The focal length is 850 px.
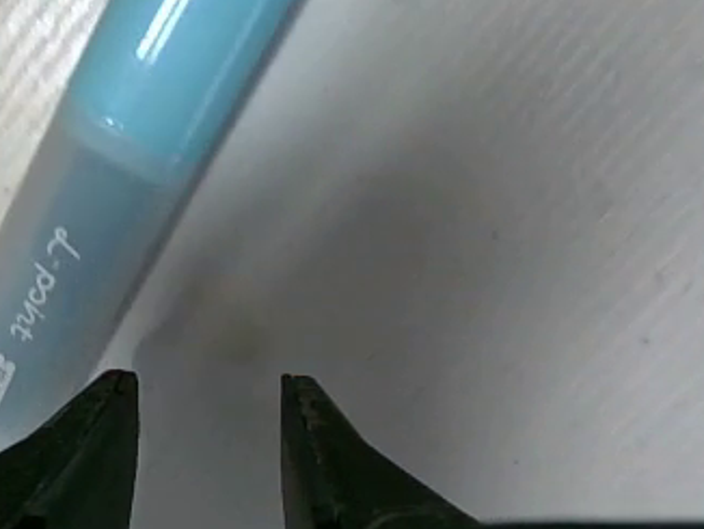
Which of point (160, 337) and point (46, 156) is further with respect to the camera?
point (160, 337)

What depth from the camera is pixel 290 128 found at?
14.6 centimetres

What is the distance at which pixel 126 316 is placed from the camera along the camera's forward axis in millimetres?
152

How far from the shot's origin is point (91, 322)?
0.140 meters

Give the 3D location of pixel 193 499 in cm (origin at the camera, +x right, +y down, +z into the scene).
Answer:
(-3.1, 4.7, 16.4)

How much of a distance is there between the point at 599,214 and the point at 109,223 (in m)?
0.084

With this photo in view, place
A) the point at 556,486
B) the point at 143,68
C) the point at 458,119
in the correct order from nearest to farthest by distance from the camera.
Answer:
1. the point at 143,68
2. the point at 458,119
3. the point at 556,486

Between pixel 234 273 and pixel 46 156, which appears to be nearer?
pixel 46 156

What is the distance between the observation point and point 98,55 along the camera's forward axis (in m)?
0.124

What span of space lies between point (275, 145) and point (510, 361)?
2.31 inches

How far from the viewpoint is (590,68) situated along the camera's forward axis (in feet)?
0.484

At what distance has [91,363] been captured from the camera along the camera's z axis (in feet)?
0.492

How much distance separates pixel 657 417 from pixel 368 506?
96 mm

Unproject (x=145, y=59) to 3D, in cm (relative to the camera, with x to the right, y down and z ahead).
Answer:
(-3.1, -3.0, 12.4)

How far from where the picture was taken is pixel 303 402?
0.124 meters

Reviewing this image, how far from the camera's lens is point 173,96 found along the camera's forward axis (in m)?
0.127

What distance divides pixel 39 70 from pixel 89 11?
0.043ft

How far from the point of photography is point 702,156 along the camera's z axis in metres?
0.153

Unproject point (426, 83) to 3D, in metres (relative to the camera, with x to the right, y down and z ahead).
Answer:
(0.012, -0.030, 0.146)

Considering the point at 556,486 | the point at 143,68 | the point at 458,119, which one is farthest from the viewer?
the point at 556,486

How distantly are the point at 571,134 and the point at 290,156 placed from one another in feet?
0.156

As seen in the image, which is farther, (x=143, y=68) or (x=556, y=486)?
(x=556, y=486)

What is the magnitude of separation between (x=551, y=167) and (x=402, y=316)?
36mm
